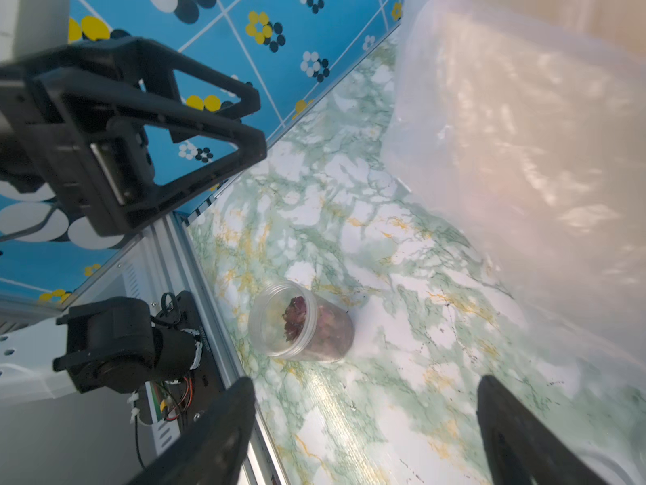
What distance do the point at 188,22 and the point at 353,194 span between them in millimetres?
361

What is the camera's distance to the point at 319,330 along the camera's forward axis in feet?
0.891

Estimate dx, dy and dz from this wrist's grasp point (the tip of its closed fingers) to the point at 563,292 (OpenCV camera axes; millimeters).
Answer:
(87, -29, 6)

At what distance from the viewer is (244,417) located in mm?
94

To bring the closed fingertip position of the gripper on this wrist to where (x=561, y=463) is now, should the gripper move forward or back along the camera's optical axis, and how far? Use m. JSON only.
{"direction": "back", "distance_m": 0.041}

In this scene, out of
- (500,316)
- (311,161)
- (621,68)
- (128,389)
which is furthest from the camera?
(311,161)

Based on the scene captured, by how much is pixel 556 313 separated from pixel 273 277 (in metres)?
0.365

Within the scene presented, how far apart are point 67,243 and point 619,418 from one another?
0.840 m

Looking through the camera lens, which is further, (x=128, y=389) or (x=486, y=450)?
(x=128, y=389)

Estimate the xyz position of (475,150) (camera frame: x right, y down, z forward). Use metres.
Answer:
(0.069, -0.038, 0.113)

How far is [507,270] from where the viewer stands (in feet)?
0.407

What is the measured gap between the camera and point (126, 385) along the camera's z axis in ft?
1.175

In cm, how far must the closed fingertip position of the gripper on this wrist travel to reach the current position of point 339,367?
25.8

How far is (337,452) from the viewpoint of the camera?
30.2 centimetres

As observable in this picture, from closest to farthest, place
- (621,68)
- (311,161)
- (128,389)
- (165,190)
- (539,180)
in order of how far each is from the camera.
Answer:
(621,68) → (539,180) → (165,190) → (128,389) → (311,161)

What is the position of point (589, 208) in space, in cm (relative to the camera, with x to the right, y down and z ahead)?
(9.2, -1.1, 8.2)

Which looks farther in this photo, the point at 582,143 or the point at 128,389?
the point at 128,389

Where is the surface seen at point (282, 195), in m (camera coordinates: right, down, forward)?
(-0.066, -0.078, 0.486)

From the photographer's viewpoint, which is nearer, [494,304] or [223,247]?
[494,304]

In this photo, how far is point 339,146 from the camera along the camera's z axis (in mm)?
472

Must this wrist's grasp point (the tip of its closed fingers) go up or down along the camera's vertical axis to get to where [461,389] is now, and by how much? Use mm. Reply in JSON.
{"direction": "down", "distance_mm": 96}

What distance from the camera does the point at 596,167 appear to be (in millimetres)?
76

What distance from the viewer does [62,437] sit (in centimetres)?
47.6

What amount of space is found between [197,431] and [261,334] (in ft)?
0.653

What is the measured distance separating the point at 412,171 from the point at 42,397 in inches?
16.35

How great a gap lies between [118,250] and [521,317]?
0.733 meters

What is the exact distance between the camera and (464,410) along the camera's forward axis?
26.3 cm
